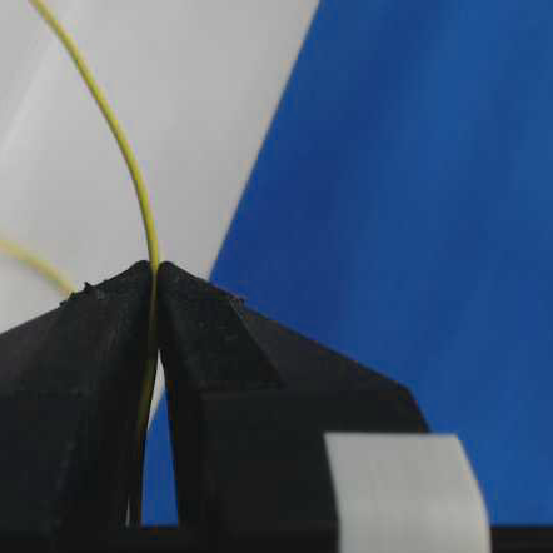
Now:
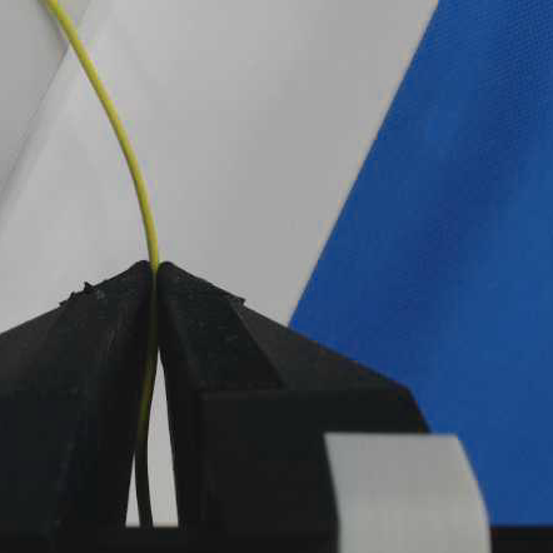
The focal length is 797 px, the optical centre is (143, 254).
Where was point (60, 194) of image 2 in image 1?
[95, 16]
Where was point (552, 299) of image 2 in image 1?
[465, 127]
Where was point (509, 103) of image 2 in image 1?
out of view
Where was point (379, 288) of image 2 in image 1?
[334, 110]
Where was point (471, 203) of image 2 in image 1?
[397, 50]
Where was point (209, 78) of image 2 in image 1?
out of view
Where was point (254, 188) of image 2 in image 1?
[236, 21]
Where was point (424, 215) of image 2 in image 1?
[363, 58]
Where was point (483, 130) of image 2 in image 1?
out of view
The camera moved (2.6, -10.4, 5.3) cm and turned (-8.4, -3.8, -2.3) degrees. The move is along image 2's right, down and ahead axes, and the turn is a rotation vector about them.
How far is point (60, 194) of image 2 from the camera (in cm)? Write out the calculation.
Same point in image 1: (95, 16)
Lens distortion: small
Without the rotation = (95, 16) rotated by (8.4, 3.8, 2.3) degrees = (159, -118)
Parallax in y = -118 - 194 = -312 px
Pixels from centre = -118 - 254 = -372 px
Depth = (focal length × move down - pixels from centre × move ahead) / parallax = (797 × (-10.4) - (-372) × 5.3) / (-312) = (-8288.8 - (-1971.6)) / (-312) = -6317.2 / (-312) = 20.2 cm
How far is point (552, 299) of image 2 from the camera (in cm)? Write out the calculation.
Same point in image 1: (465, 127)
Lens distortion: small
Without the rotation = (465, 127) rotated by (8.4, 3.8, 2.3) degrees = (549, 13)
Parallax in y = 13 - 299 = -286 px
Pixels from centre = 13 - 254 = -241 px
Depth = (focal length × move down - pixels from centre × move ahead) / parallax = (797 × (-10.4) - (-241) × 5.3) / (-286) = (-8288.8 - (-1277.3)) / (-286) = -7011.5 / (-286) = 24.5 cm
